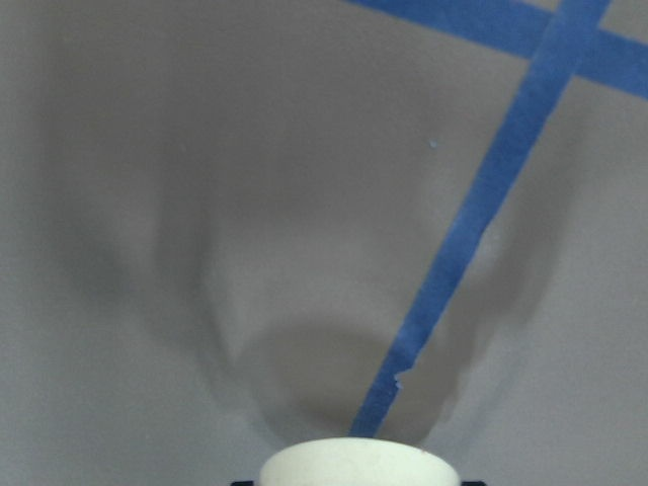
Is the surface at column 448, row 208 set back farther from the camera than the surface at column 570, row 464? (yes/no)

No.

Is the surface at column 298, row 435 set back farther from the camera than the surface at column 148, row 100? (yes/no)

Yes.

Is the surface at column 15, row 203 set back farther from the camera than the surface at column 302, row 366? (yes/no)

No.

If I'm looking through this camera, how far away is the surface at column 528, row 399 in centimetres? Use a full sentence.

The camera is separated from the surface at column 528, row 399 by 15.7 centimeters.

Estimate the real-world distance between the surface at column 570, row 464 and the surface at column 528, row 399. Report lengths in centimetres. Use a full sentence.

Going straight from the surface at column 570, row 464 to the surface at column 528, row 399 covers 4.1 centimeters.

